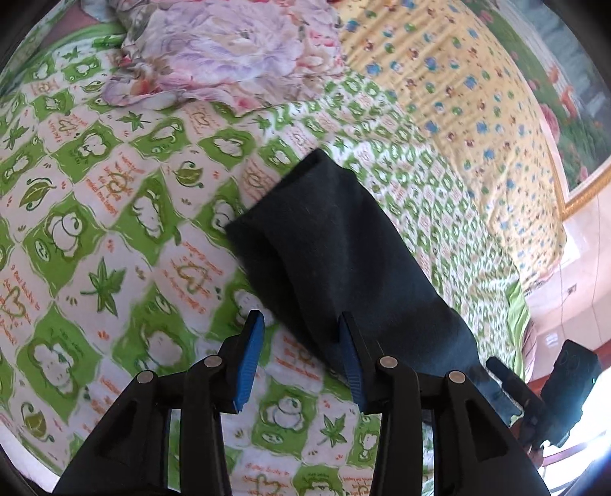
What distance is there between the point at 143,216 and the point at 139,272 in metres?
0.032

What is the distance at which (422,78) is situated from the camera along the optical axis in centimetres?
37.3

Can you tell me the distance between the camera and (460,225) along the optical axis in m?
0.479

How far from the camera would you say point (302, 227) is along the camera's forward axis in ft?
0.473

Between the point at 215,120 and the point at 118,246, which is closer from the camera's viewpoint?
the point at 118,246

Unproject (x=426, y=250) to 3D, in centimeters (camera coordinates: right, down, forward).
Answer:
(20.0, -0.9, 33.6)

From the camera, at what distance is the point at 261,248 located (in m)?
0.146

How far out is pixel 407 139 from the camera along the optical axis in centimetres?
43.1

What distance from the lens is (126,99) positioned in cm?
12.2

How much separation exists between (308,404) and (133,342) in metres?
0.108

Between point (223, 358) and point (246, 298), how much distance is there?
0.061 metres

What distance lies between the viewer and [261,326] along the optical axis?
11.2 centimetres

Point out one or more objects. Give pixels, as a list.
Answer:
- bed (96,229)

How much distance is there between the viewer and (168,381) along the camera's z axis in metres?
0.067

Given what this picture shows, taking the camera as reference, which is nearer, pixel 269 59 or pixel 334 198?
pixel 334 198

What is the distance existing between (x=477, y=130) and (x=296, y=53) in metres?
0.478

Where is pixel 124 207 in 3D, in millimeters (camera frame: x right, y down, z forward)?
(-98, -27, 102)
